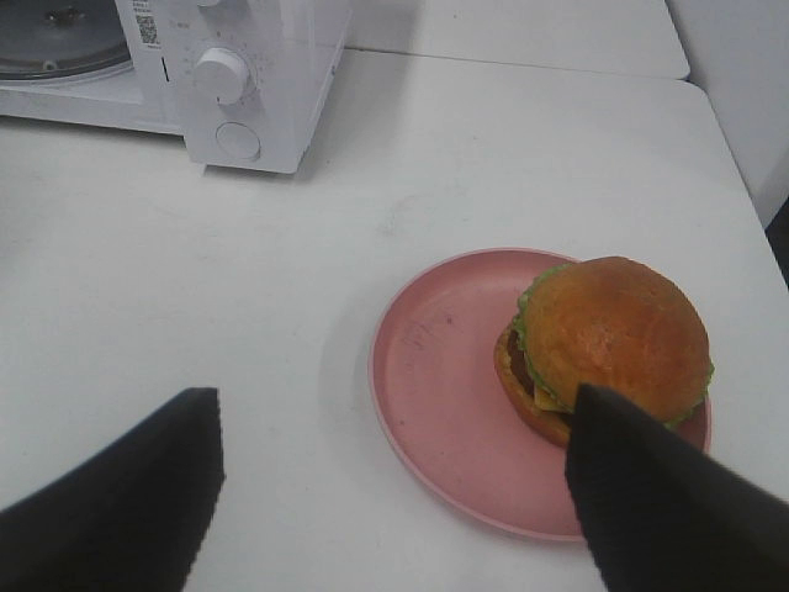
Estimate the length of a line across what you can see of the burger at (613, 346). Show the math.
Real span ≈ 12.1 cm
Opposite edges: (497, 366), (706, 331)
Apparent span = √((706 - 497)² + (366 - 331)²) = 212 px
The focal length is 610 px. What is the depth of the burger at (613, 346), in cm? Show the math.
Depth = focal length × real span / apparent span = 610 × 12.1 / 212 = 34.8 cm
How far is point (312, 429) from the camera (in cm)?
38.2
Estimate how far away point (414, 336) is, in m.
0.425
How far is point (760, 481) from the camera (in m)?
0.373
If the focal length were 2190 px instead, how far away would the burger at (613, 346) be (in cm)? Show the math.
Depth = focal length × real span / apparent span = 2190 × 12.1 / 212 = 125.0 cm
